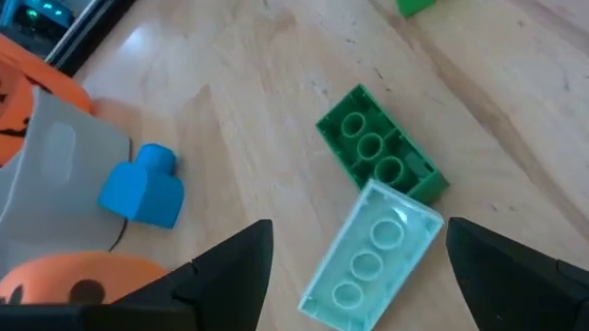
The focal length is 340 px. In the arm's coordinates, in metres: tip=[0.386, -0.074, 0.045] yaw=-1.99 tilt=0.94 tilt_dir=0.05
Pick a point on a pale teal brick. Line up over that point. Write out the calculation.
Pale teal brick: at (371, 261)
Going straight down, the gripper lands at: (389, 246)
Gap right in the picture ≈ -0.009 m
Gap up in the picture ≈ -0.004 m
Picture right, in the arm's axes = (cos(yaw), sin(yaw)) = (cos(-1.99), sin(-1.99)) = (-0.407, -0.913)
Picture up, in the arm's axes = (-sin(yaw), cos(yaw)) = (0.913, -0.407)
Move = gap right · picture right + gap up · picture up = -0.009 · (-0.407, -0.913) + (-0.004) · (0.913, -0.407) = (0.000, 0.010) m
Goal = tip + move = (0.386, -0.074) + (0.000, 0.010) = (0.386, -0.064) m
Length of the move = √(0.000² + 0.010²) = 0.010 m
Lined up before moving (within 0.02 m)? 0.010 < 0.02, so yes
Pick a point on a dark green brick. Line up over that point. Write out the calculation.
Dark green brick: at (381, 158)
Going straight down, the gripper lands at: (389, 246)
Gap right in the picture ≈ 0.000 m
Gap up in the picture ≈ 0.039 m
Picture right, in the arm's axes = (cos(yaw), sin(yaw)) = (cos(-1.99), sin(-1.99)) = (-0.407, -0.913)
Picture up, in the arm's axes = (-sin(yaw), cos(yaw)) = (0.913, -0.407)
Move = gap right · picture right + gap up · picture up = 0.000 · (-0.407, -0.913) + 0.039 · (0.913, -0.407) = (0.036, -0.016) m
Goal = tip + move = (0.386, -0.074) + (0.036, -0.016) = (0.422, -0.090) m
Length of the move = √(0.036² + (-0.016)²) = 0.039 m
Lined up before moving (within 0.02 m)? 0.039 ≥ 0.02, so no
